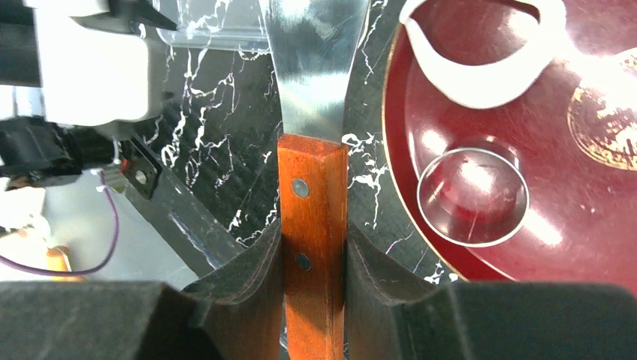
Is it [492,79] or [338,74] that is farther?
[492,79]

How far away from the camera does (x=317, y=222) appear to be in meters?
0.106

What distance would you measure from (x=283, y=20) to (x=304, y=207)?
5.6cm

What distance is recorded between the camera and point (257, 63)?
31.9 centimetres

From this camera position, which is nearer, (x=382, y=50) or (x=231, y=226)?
(x=382, y=50)

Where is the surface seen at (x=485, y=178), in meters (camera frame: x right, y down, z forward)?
(0.124, -0.003, 0.241)

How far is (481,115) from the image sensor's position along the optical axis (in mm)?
230

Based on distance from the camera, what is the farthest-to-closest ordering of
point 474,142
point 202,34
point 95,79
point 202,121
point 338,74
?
point 202,121 → point 202,34 → point 474,142 → point 95,79 → point 338,74

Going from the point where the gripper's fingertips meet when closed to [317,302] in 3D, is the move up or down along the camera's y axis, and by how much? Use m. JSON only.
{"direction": "down", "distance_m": 0.026}

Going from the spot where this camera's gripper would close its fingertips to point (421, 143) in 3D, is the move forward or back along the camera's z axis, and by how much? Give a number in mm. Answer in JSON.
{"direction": "forward", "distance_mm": 108}

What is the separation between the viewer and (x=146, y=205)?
0.501 metres

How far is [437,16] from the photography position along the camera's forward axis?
22.0cm

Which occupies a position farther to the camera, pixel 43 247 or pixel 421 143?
pixel 43 247

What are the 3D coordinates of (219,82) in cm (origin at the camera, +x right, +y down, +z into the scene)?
(-10.8, -10.9, 35.1)

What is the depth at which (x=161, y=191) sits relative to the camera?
1.549ft

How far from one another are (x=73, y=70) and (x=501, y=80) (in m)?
0.238

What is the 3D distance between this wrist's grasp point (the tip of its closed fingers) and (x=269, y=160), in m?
0.208

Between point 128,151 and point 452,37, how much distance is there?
46.1cm

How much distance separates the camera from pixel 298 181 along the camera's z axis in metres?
0.104

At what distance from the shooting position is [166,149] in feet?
1.429

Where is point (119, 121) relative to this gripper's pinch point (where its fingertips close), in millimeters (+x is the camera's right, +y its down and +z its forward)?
(-117, -56, 54)

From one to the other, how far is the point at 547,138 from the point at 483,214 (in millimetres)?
68

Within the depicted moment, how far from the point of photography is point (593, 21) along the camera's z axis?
0.611ft

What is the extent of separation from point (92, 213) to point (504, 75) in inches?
27.38

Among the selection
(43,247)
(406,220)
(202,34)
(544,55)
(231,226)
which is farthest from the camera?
(43,247)

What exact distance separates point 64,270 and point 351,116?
2.500 feet

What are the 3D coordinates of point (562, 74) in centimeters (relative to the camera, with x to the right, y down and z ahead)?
(15.1, -6.8, 20.0)
